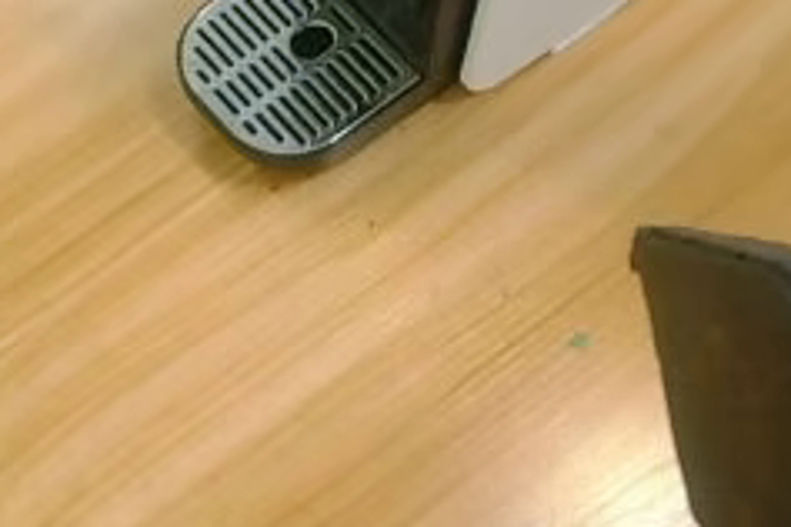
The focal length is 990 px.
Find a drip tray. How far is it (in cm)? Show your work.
Pixel: (298, 78)
Endpoints: (228, 135), (353, 10)
Apparent size = sqrt((353 - 228)^2 + (135 - 10)^2) = 177 px
True size ≈ 7.4 cm
Depth = focal length * true size / apparent size = 990 * 7.4 / 177 = 41.4 cm
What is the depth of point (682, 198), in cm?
39.8
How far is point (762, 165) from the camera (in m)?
0.401
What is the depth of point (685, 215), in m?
0.396
